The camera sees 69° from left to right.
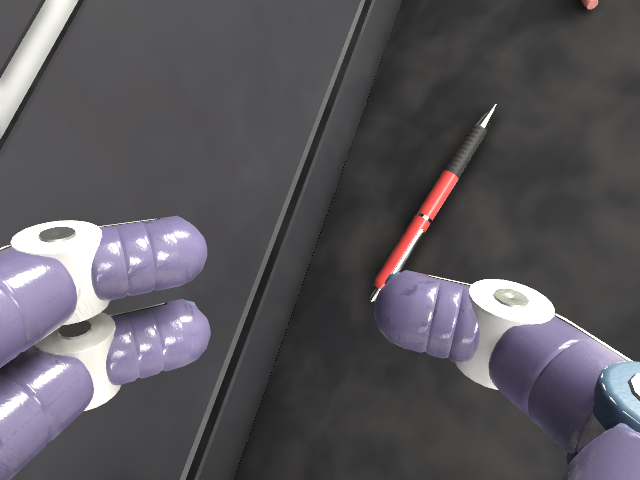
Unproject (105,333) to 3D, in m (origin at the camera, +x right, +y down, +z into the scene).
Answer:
(-0.047, 0.021, 0.102)

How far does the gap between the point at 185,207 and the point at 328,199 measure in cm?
12.0

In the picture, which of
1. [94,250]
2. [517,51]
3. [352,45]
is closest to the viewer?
[94,250]

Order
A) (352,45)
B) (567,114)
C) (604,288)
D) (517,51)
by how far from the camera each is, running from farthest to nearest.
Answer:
1. (352,45)
2. (517,51)
3. (567,114)
4. (604,288)

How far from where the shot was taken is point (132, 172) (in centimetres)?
21.4

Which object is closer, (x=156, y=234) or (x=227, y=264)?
(x=156, y=234)

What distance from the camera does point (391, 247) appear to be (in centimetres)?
29.1

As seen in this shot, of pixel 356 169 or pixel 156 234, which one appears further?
pixel 356 169

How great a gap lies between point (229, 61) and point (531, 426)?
234mm

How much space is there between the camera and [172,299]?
0.783ft

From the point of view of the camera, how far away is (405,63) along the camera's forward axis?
346 mm

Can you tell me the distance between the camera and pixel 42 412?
0.087m

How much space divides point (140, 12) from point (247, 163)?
0.300 feet

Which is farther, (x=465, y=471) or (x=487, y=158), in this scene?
(x=487, y=158)

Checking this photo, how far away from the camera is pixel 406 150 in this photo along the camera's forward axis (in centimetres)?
31.4

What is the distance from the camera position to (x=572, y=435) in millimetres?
82

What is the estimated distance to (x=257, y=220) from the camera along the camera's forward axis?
0.279 m

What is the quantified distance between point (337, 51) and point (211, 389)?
0.234 metres

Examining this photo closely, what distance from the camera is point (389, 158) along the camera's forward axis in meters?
0.319

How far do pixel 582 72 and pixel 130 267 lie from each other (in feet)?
0.902

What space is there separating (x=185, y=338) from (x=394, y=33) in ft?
1.076

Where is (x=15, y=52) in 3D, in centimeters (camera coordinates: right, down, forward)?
(-11.7, -7.2, 17.9)

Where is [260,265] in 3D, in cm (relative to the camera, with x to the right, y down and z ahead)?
(-3.6, 1.6, 28.6)
